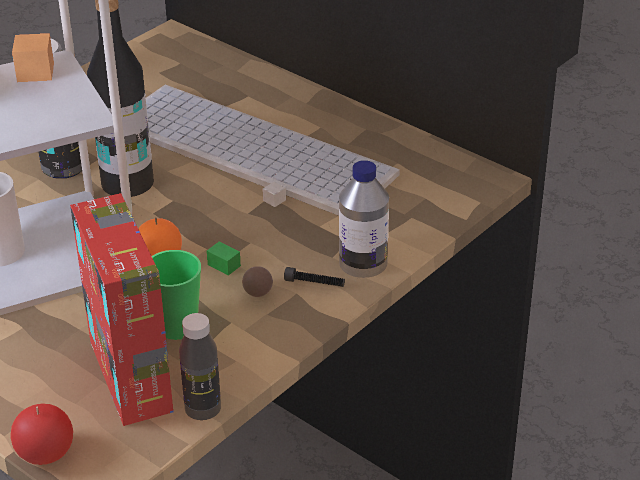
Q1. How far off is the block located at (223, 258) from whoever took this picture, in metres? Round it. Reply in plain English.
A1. The image puts the block located at (223, 258) at a depth of 1.8 m.

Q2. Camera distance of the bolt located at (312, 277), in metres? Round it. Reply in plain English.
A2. As far as I can tell, the bolt located at (312, 277) is 1.8 m from the camera.

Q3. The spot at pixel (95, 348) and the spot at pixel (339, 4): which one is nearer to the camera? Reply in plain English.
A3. Checking the spot at pixel (95, 348) against the spot at pixel (339, 4), the one with less depth is the spot at pixel (95, 348).

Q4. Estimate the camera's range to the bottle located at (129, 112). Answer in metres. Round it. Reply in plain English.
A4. The depth at the bottle located at (129, 112) is 1.9 m.

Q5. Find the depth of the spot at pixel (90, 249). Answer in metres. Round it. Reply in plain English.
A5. From where the picture was taken, the spot at pixel (90, 249) is about 1.5 m away.

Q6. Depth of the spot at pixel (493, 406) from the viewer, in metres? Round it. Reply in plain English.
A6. The camera is separated from the spot at pixel (493, 406) by 2.3 m.

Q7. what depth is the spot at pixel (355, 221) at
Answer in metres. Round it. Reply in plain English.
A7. The spot at pixel (355, 221) appears at a camera distance of 1.8 m.

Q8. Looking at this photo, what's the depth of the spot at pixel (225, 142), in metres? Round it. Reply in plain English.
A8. The spot at pixel (225, 142) appears at a camera distance of 2.1 m.

